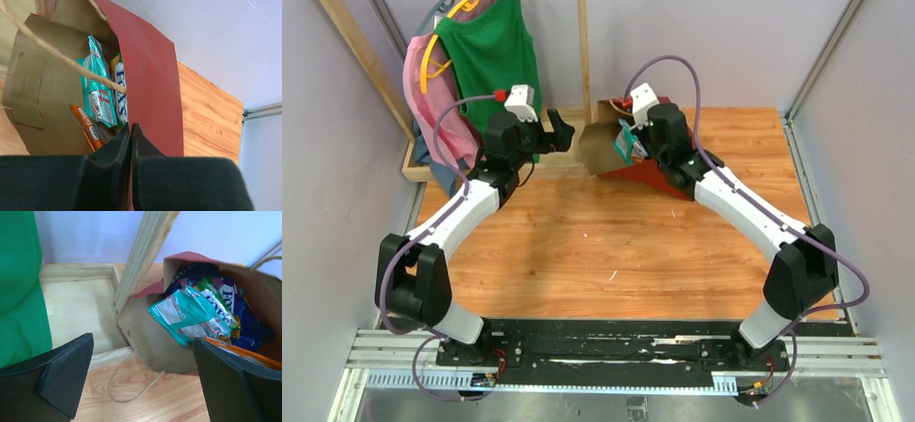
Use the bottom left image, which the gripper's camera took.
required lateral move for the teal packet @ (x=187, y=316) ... Right.
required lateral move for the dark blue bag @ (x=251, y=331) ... Right.
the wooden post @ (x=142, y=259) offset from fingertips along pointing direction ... 15 cm.
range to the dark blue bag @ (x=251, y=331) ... 39 cm.
